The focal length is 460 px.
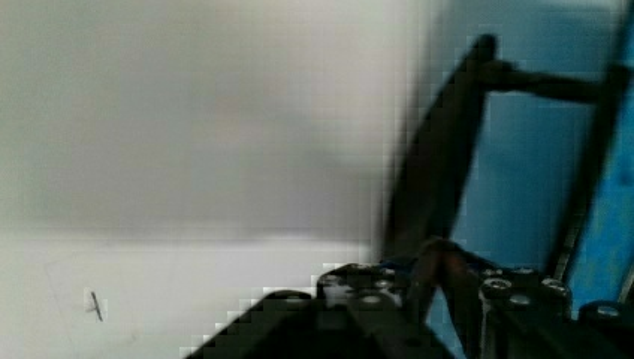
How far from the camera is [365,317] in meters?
0.103

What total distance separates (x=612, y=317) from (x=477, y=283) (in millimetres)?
34

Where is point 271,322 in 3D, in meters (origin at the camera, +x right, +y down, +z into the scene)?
(-0.011, 0.031, 0.100)

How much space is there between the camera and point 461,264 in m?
0.150

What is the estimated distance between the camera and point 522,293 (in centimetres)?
12.1

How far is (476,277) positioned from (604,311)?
33 mm

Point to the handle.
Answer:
(440, 163)

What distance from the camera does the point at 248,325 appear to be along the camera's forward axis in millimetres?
99

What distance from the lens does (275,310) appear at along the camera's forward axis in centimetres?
10.5

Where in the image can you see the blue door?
(516, 172)

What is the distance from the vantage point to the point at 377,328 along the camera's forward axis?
9.5cm

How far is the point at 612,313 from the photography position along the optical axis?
0.114 metres

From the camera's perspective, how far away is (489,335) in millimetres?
128

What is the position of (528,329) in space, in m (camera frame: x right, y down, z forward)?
(0.047, 0.036, 0.109)
